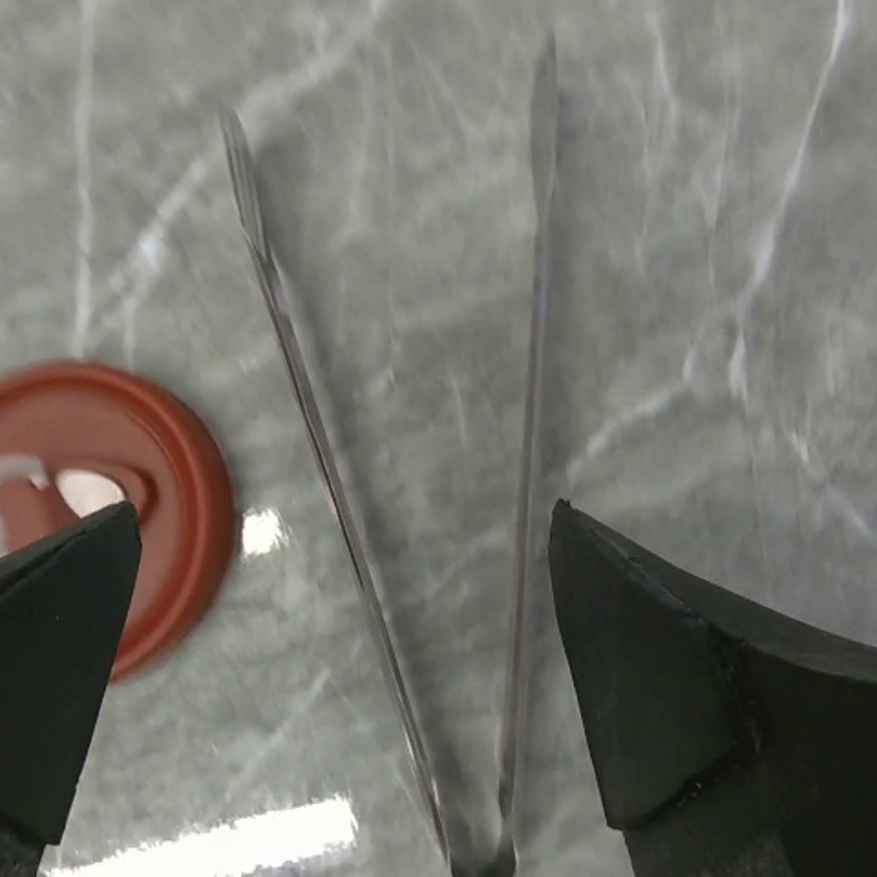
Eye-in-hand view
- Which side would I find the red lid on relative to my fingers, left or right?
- left
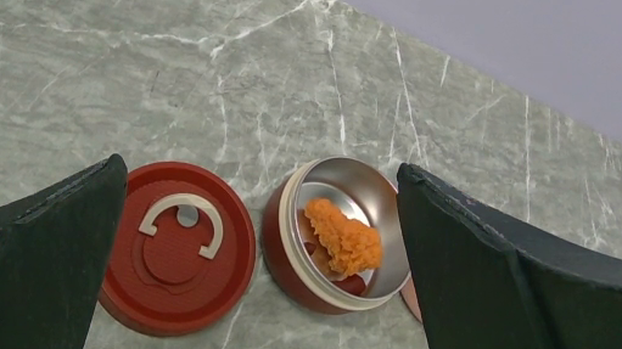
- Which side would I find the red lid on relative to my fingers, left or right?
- left
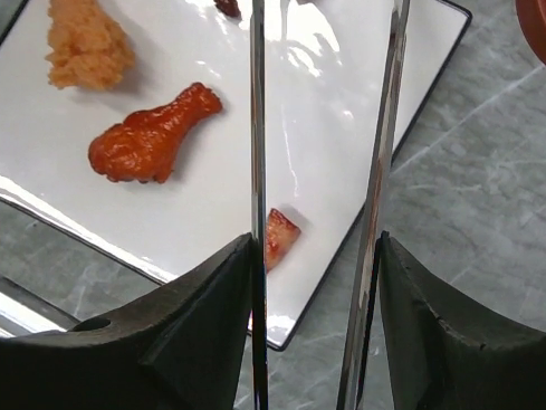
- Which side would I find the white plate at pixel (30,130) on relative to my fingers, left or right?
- left
